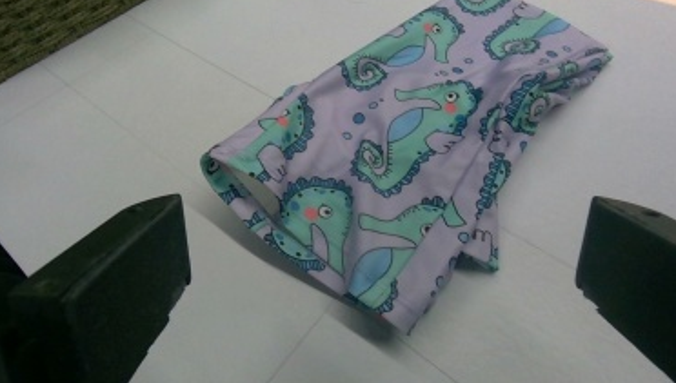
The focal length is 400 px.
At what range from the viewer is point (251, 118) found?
30.6cm

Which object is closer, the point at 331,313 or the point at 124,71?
the point at 331,313

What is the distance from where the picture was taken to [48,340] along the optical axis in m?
0.057

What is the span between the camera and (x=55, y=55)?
1.192 ft

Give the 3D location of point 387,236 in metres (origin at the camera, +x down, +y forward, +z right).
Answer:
(0.024, 0.214, 0.027)

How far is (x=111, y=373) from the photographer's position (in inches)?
2.56

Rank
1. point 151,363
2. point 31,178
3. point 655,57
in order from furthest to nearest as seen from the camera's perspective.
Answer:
point 655,57 → point 31,178 → point 151,363

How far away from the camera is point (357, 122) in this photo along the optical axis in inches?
10.60

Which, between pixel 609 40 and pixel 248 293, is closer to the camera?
pixel 248 293

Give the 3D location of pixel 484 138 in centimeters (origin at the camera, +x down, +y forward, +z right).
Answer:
(-3.2, 23.8, 8.9)

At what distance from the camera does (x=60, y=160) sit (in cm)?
29.4

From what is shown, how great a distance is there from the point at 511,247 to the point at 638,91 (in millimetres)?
177

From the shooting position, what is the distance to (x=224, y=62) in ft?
1.131

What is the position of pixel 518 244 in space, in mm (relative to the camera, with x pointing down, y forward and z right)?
(31, 235, 108)

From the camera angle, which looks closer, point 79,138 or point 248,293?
point 248,293

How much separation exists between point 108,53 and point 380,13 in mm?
255

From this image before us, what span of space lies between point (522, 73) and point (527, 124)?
0.110 ft

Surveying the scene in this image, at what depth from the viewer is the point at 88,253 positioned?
66 millimetres

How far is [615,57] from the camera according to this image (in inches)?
12.41

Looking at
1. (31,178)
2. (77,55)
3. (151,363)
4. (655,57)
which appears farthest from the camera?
(77,55)

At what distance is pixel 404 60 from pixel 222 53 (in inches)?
6.41

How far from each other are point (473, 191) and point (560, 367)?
0.326 ft

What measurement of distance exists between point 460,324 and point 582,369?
0.061 metres
